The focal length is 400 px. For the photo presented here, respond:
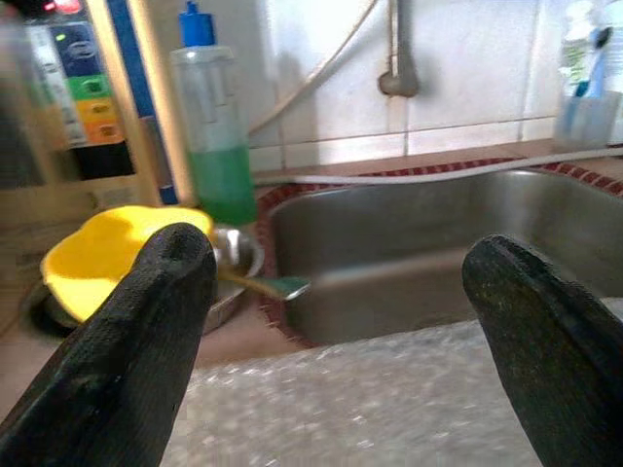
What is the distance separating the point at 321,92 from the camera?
55.3 centimetres

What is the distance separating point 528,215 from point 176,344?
1.889 feet

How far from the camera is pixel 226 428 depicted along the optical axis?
0.18 m

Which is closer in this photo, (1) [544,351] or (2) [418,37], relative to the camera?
(1) [544,351]

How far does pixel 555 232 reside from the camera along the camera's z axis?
52.7 cm

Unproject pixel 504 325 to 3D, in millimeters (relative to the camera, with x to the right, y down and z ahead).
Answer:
(41, 20, 85)

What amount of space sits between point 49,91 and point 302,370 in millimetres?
326

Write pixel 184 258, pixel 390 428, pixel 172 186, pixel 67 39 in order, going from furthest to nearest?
pixel 172 186
pixel 67 39
pixel 390 428
pixel 184 258

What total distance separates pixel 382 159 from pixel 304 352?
1.444 feet

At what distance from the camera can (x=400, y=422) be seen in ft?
0.56

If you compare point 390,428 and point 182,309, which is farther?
point 390,428

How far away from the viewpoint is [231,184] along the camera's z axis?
0.39 metres

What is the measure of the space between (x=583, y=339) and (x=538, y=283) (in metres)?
0.01

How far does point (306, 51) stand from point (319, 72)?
0.107ft

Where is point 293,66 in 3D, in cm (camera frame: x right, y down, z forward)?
(-3.1, -22.3, 53.2)

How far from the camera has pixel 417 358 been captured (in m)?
0.20

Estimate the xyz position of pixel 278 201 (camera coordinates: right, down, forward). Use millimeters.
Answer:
(-48, -37, 499)

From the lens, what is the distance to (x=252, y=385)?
19.6 centimetres

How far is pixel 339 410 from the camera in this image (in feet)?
0.59

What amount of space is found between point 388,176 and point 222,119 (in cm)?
24.7

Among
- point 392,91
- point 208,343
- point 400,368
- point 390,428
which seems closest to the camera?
point 390,428

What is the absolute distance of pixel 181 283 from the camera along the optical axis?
78 millimetres

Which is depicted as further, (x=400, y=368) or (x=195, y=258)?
(x=400, y=368)
